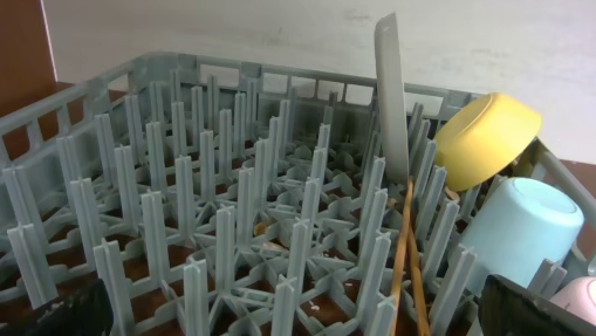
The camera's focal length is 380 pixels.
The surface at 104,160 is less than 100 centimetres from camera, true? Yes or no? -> yes
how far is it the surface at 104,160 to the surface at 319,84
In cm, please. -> 29.9 centimetres
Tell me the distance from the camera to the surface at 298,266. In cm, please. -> 26.2 centimetres
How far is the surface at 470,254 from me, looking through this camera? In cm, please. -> 23.6 centimetres
